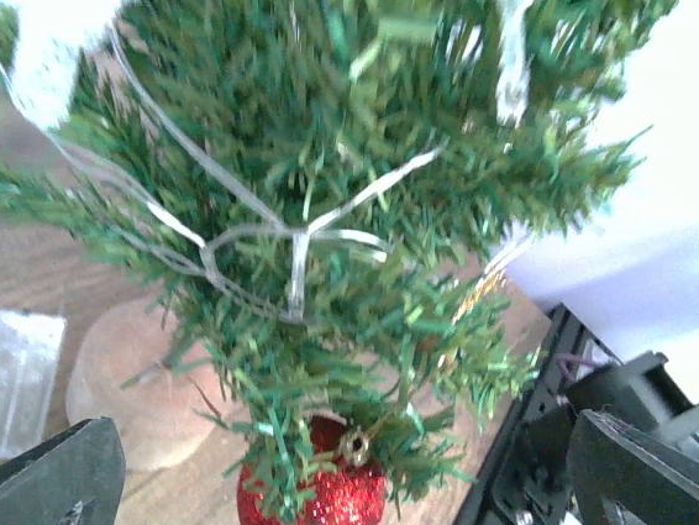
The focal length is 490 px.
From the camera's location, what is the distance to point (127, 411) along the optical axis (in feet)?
0.86

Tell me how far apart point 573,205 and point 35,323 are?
10.64 inches

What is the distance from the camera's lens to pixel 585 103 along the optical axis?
0.11 m

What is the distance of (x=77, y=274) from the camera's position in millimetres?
348

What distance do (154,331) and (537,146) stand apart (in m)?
0.25

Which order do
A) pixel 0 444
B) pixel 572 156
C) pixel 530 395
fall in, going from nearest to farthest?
1. pixel 572 156
2. pixel 0 444
3. pixel 530 395

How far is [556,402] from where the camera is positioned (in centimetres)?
55.5

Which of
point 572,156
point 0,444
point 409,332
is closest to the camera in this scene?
point 409,332

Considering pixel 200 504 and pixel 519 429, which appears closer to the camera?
pixel 200 504

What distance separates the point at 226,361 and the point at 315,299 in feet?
0.11

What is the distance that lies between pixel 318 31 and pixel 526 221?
0.10 metres

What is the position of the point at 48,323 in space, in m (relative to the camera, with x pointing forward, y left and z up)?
(0.264, 0.167, -0.034)

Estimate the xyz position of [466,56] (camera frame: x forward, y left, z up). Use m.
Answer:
(0.119, -0.029, 0.051)

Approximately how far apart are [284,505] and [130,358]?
0.19m

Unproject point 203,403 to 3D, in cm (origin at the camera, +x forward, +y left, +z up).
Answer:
(28.8, 8.8, -8.5)

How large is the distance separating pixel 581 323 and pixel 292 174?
2.297 ft

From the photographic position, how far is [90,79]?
0.17 m

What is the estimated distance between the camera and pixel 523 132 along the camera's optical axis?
12.3 centimetres

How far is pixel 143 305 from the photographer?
305 mm

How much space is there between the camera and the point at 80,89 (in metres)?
0.17

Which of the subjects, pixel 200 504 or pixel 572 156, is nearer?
pixel 572 156

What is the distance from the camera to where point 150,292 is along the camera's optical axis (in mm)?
371

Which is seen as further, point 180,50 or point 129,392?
point 129,392
